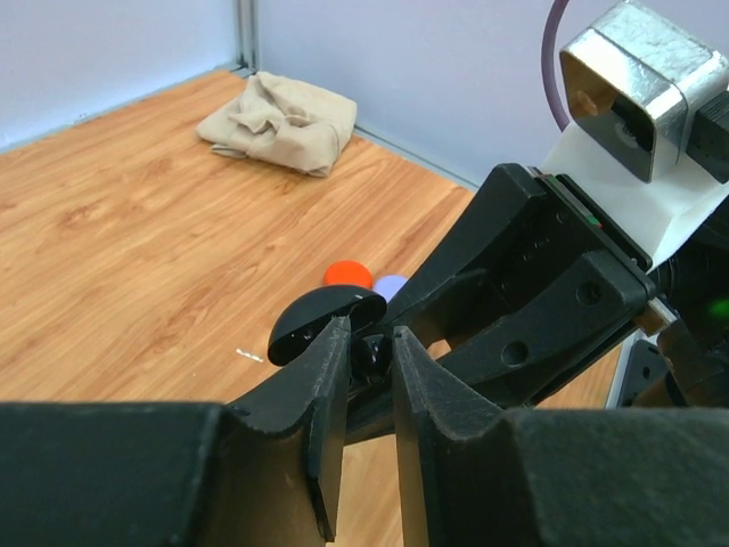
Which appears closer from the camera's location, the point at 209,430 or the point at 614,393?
the point at 209,430

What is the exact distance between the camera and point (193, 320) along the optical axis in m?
0.410

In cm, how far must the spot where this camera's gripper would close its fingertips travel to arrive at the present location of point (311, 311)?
2.4

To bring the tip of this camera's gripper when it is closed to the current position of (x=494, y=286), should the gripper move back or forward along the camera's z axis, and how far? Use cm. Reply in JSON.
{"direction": "forward", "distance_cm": 4.4}

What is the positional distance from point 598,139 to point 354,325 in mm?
110

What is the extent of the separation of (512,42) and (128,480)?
2.138 ft

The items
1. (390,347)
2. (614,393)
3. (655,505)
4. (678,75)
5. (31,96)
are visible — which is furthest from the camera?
(31,96)

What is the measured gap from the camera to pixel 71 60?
563 millimetres

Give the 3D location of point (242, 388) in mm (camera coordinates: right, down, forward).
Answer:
(-109, 93, 375)

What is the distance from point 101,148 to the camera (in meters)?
0.555

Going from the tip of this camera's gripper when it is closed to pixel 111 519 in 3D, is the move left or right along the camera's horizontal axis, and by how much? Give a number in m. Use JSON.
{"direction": "left", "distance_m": 0.016}

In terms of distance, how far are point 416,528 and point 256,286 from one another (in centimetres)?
39.4

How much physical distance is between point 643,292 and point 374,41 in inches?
25.40

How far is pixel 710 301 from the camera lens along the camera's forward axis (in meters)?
0.233

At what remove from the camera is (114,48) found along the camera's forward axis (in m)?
0.603

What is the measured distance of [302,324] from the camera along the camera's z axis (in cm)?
15.8

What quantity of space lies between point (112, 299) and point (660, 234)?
1.415 ft

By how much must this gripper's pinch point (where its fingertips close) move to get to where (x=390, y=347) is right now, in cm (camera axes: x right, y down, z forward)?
(0.8, 0.7, 1.7)

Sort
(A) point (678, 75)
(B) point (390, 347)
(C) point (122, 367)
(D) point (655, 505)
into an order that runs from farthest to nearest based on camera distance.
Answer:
(C) point (122, 367) > (B) point (390, 347) > (A) point (678, 75) > (D) point (655, 505)

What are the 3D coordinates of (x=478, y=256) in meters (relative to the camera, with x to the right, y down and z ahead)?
(0.042, -0.008, 0.175)

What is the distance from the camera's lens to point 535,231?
17.1 cm

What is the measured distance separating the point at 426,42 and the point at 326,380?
0.643 metres

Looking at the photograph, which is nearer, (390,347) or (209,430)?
(209,430)

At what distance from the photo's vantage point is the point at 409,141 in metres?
0.737

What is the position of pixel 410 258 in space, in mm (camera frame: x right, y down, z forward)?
(45, -22, 510)

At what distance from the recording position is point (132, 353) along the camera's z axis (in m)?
0.379

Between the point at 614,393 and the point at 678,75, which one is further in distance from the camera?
the point at 614,393
